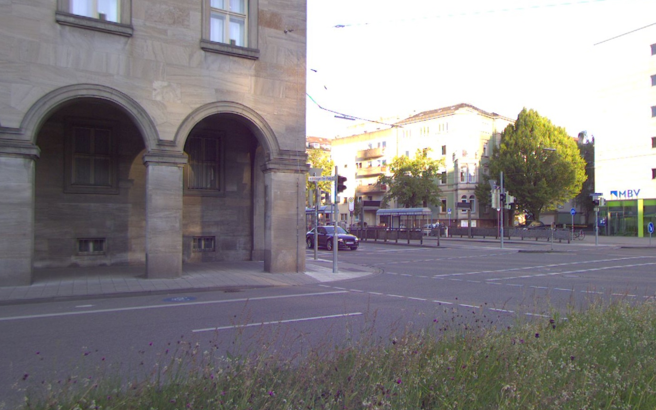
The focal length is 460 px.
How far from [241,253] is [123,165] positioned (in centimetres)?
506

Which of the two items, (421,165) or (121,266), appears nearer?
(121,266)

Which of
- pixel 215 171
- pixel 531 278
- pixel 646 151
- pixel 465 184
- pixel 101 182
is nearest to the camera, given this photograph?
pixel 531 278

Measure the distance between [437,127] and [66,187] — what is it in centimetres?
5645

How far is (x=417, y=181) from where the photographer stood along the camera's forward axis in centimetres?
5987

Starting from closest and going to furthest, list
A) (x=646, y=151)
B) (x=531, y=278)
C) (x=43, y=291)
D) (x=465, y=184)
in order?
(x=43, y=291) → (x=531, y=278) → (x=646, y=151) → (x=465, y=184)

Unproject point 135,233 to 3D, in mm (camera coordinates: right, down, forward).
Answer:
(-6553, 944, 16236)

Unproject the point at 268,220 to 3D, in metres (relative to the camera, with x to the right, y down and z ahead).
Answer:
(-1.89, 0.49, 14.87)

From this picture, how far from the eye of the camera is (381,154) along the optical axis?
2902 inches

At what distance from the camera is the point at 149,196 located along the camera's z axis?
523 inches

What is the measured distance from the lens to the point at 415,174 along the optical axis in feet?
225

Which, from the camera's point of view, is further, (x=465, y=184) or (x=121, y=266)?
(x=465, y=184)

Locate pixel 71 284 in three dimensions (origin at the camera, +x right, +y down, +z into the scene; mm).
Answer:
(-6168, 1845, 11519)

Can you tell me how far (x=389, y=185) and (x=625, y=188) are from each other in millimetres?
27990

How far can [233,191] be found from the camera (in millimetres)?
17880

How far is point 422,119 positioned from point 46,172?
191 feet

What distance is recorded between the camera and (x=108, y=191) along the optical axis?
15.9 m

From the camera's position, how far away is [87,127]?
15947 mm

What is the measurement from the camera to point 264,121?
1484cm

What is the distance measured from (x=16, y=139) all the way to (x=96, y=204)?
4140 millimetres

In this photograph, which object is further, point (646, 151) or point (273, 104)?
point (646, 151)

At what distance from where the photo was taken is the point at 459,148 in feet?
232

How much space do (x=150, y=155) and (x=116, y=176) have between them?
3.57 m
